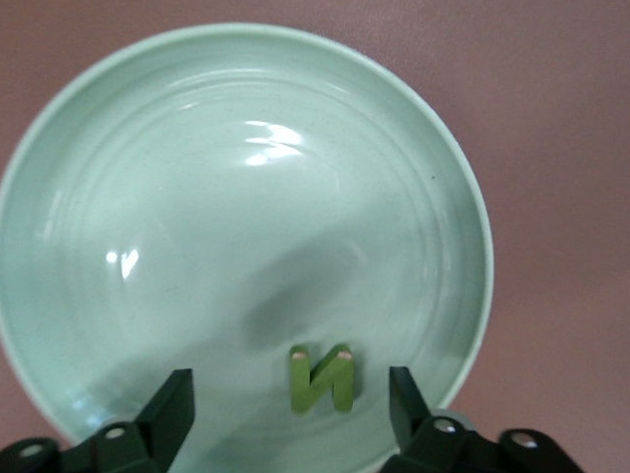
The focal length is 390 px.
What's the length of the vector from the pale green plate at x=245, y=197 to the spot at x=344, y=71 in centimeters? About 6.5 cm.
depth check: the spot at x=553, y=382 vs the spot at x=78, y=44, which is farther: The spot at x=553, y=382.
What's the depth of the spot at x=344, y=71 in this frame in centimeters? About 14.5 cm.
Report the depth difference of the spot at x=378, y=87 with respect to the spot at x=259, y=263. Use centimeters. About -3.0 cm.
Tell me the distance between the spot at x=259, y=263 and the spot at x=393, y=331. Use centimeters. About 7.1 cm.
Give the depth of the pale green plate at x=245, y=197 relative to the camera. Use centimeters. About 16.8 cm.
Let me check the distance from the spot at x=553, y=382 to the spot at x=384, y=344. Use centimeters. About 9.7 cm.
